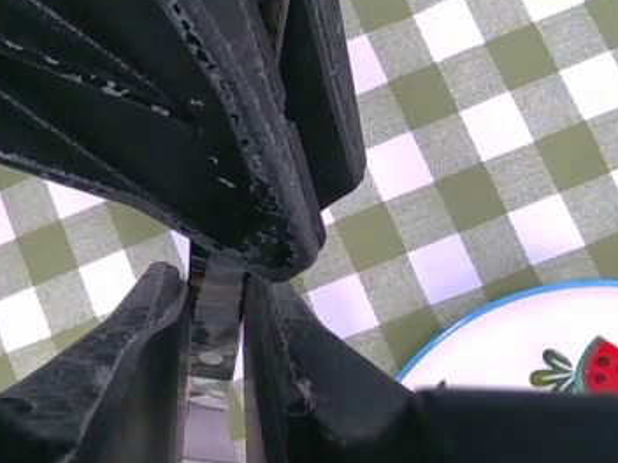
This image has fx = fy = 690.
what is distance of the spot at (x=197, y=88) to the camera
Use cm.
8.2 cm
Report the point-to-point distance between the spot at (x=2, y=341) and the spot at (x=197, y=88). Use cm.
27.9 cm
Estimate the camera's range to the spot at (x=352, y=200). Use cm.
31.8 cm
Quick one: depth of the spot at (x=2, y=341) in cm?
31.8 cm
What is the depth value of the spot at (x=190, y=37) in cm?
7.5 cm
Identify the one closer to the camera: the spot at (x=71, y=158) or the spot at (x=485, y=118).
the spot at (x=71, y=158)
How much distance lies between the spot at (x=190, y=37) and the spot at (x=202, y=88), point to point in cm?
0.8 cm
